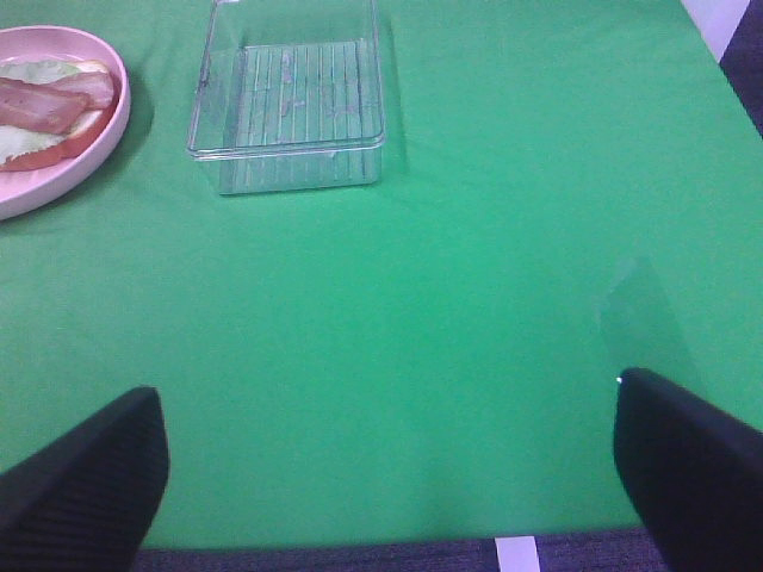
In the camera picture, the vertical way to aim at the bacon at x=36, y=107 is up.
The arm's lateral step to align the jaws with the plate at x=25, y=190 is 0.233 m left.
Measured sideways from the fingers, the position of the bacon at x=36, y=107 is 0.251 m left.
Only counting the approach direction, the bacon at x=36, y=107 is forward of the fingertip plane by 0.368 m.
